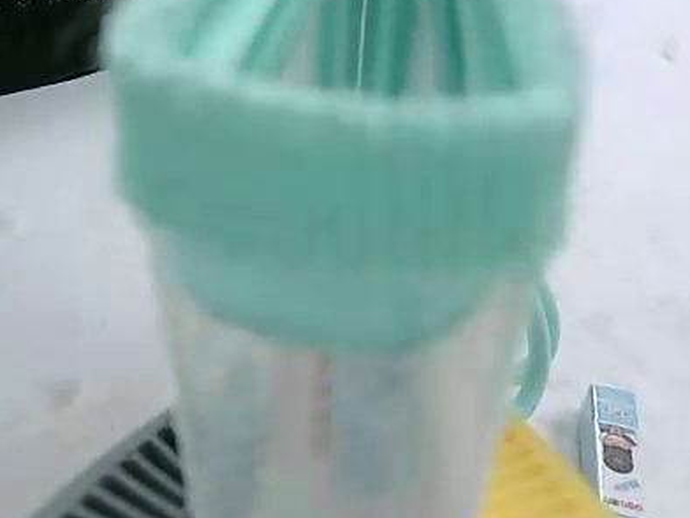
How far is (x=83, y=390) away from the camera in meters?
0.296

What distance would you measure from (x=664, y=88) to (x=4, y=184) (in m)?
0.380

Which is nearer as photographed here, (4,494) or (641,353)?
(4,494)

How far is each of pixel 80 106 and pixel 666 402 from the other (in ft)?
1.105

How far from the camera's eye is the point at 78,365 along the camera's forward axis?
0.305 m

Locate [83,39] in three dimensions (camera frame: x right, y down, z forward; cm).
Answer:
(-20.3, -17.0, 60.3)

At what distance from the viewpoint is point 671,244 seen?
37.3 centimetres

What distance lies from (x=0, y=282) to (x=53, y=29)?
314 millimetres

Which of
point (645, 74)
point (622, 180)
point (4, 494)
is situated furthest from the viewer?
point (645, 74)

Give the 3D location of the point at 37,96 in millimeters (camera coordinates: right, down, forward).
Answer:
(-179, -95, 454)

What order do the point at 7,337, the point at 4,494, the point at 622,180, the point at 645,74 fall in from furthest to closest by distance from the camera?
the point at 645,74 → the point at 622,180 → the point at 7,337 → the point at 4,494

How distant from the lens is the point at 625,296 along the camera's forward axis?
34.6cm

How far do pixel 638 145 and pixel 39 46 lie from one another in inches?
16.92

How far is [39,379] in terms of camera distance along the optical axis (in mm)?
300

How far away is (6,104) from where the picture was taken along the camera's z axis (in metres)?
0.444

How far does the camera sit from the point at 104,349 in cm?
31.2

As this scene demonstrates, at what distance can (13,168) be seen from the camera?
0.401 m

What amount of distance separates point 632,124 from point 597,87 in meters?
0.041

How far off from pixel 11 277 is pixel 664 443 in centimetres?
26.9

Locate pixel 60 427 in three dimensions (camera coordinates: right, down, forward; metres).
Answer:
(-0.102, 0.060, 0.284)

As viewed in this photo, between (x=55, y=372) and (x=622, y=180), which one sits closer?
(x=55, y=372)

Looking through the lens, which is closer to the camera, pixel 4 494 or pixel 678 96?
pixel 4 494

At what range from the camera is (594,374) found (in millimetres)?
312
